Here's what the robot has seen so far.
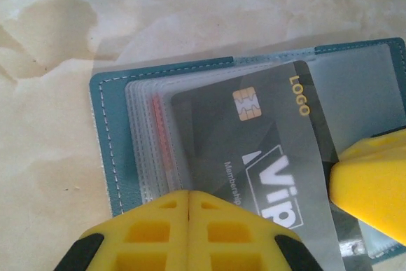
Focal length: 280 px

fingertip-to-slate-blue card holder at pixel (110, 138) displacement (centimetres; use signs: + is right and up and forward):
-2.8, 1.8, 1.4
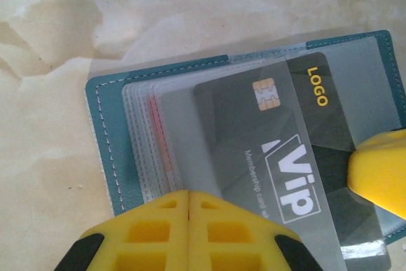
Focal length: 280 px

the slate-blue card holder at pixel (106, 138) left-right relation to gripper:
left
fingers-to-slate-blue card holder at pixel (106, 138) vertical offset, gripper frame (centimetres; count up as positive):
1.8
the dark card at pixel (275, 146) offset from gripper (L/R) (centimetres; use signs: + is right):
3.2
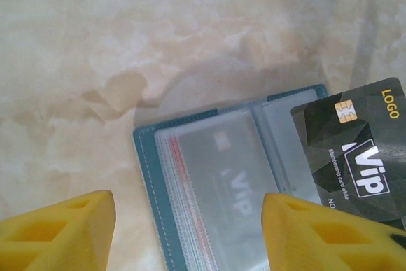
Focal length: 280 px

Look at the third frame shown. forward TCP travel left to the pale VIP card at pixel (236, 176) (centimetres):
6.4
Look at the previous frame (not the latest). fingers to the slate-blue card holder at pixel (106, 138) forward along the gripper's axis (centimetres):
1.4
